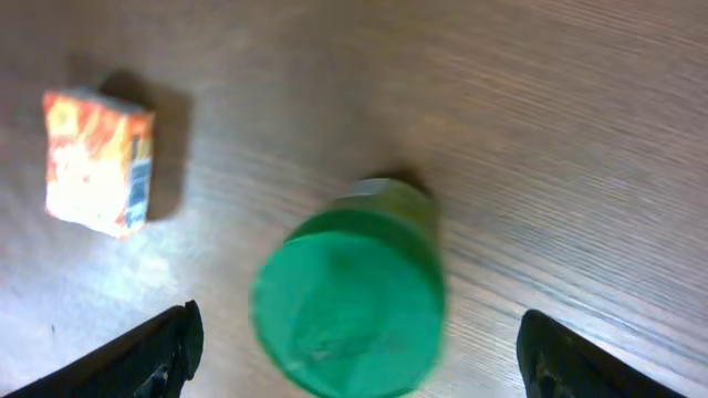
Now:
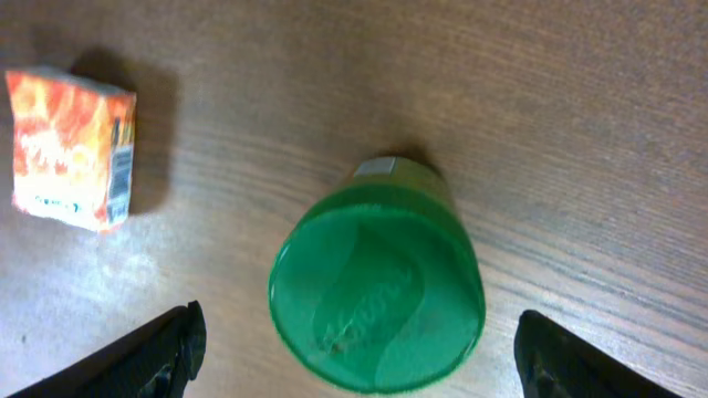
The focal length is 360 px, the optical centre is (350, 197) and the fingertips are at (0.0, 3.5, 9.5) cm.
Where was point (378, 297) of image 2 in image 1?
[349, 315]
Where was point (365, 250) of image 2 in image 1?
[338, 273]
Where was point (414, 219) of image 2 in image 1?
[380, 246]
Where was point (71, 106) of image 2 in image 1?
[97, 124]
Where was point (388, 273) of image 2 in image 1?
[359, 294]
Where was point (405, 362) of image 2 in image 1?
[373, 375]
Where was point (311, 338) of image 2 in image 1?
[289, 349]
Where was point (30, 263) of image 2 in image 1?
[60, 261]
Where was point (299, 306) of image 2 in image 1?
[278, 319]
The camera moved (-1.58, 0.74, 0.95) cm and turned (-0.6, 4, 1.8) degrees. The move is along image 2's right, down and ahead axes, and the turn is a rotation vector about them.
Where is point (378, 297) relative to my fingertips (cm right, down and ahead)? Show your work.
In image 1: (349, 315)
Lens distortion: small
Without the rotation = (349, 315) rotated by (0.6, -4, -1.8) degrees = (328, 311)
Disparity in x = 328 - 378 = -50 px
Pixels from centre = 328 - 350 = -22 px
Depth = (focal length · move right - pixels from centre · move ahead) / disparity = (360 · (-1.58) - (-22) · 0.95) / (-50) = (-568.8 - (-20.9)) / (-50) = -547.9 / (-50) = 11.0 cm
Right of the camera = (x - centre x) · depth / focal length = (378 - 350) · 11.0 / 360 = 0.9 cm
Down from the camera = (y - centre y) · depth / focal length = (297 - 197) · 11.0 / 360 = 3.1 cm
From the fingertips = (right, down, depth) - fingertips = (0.9, 3.1, 11.0) - (0.0, 3.5, 9.5) = (0.9, -0.4, 1.5) cm
Between the fingers? no
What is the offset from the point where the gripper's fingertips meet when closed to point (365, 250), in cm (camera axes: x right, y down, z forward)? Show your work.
In image 1: (338, 273)
Lens distortion: small
Without the rotation = (338, 273) rotated by (0.6, -4, -1.8) degrees = (315, 270)
Disparity in x = 315 - 365 = -50 px
Pixels from centre = 315 - 350 = -35 px
Depth = (focal length · move right - pixels from centre · move ahead) / disparity = (360 · (-1.58) - (-35) · 0.95) / (-50) = (-568.8 - (-33.25)) / (-50) = -535.55 / (-50) = 10.7 cm
Right of the camera = (x - centre x) · depth / focal length = (365 - 350) · 10.7 / 360 = 0.4 cm
Down from the camera = (y - centre y) · depth / focal length = (250 - 197) · 10.7 / 360 = 1.6 cm
From the fingertips = (right, down, depth) - fingertips = (0.4, 1.6, 10.7) - (0.0, 3.5, 9.5) = (0.4, -1.9, 1.2) cm
Between the fingers? no
